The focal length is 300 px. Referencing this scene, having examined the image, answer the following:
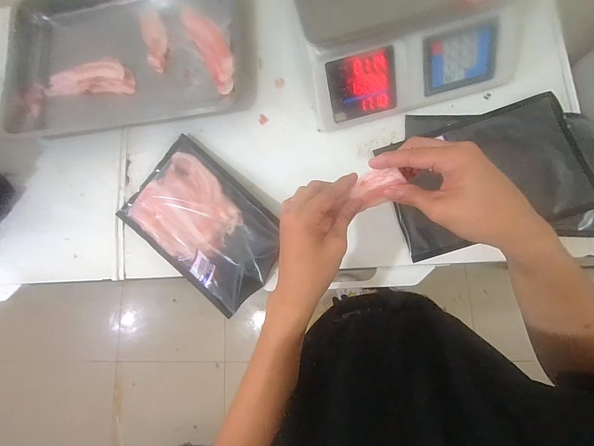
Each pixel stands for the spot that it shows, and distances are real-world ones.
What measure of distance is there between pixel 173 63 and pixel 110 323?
157.6 centimetres

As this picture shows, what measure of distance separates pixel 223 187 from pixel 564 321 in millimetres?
492

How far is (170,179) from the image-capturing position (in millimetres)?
550

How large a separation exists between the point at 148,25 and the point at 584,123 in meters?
0.809

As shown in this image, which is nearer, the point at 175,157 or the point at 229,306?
the point at 229,306

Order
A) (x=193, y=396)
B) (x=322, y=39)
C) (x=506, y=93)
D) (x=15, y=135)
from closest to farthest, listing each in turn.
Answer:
1. (x=322, y=39)
2. (x=506, y=93)
3. (x=15, y=135)
4. (x=193, y=396)

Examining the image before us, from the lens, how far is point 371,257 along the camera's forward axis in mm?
515

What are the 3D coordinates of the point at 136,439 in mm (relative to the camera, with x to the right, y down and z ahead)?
(-831, 1115, 1536)

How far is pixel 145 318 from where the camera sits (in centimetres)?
166.3

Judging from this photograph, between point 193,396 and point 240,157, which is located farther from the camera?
point 193,396

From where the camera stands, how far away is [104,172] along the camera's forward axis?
2.185 feet

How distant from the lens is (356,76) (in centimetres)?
48.7

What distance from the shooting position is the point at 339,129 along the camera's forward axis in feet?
1.722

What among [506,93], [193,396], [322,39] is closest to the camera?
[322,39]

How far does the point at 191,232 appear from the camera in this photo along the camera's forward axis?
0.525 meters

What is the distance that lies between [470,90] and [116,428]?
6.555ft

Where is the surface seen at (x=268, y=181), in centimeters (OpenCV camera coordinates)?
(-5.2, -7.7, 54.3)

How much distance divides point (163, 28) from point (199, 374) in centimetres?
182.6

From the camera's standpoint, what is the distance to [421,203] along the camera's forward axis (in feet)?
0.987

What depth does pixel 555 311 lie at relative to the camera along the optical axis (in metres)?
0.305

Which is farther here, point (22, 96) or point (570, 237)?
point (22, 96)

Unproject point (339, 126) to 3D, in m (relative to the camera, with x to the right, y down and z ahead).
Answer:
(0.074, -0.171, 0.522)

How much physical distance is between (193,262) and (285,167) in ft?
0.774
